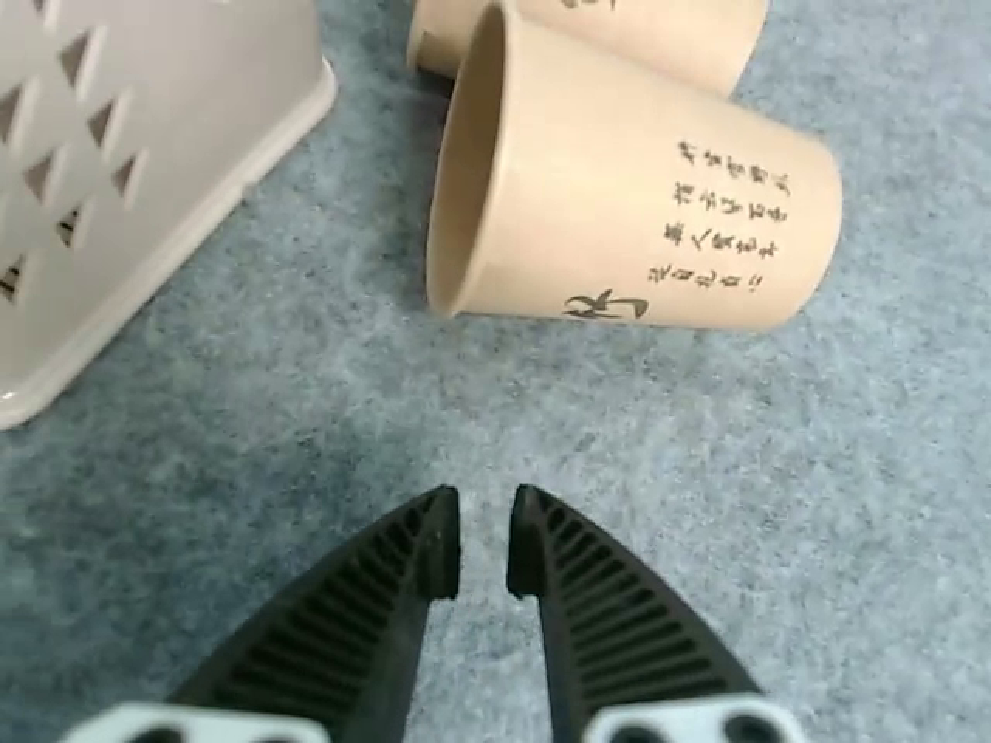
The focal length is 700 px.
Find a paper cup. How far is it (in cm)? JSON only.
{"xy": [607, 192], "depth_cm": 14.2}
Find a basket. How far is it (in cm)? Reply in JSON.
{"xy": [146, 109], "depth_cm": 14.2}
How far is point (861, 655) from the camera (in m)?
0.175
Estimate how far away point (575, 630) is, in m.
0.092
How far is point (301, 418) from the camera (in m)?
0.167
